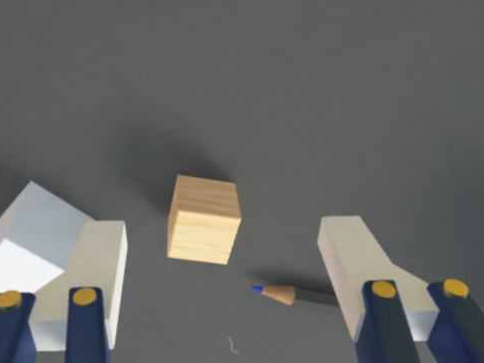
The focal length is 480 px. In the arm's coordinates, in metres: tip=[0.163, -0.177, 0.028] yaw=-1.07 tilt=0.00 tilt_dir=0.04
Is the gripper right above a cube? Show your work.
Cube: at (203, 220)
Where the gripper would land: (210, 132)
Error right in the image ≈ -0.003 m
Error up in the image ≈ -0.022 m
Image right, in the arm's axes = (cos(yaw), sin(yaw)) = (cos(-1.07), sin(-1.07)) = (0.480, -0.877)
Image up, in the arm's axes = (-sin(yaw), cos(yaw)) = (0.877, 0.480)
Move = error right × image right + error up × image up = -0.003 × (0.480, -0.877) + (-0.022) × (0.877, 0.480) = (-0.021, -0.008) m
Target = tip + move = (0.163, -0.177) + (-0.021, -0.008) = (0.142, -0.185) m
Length of the move = √((-0.021)² + (-0.008)²) = 0.022 m
Lined up (within 0.02 m)? 0.022 ≥ 0.02, so no
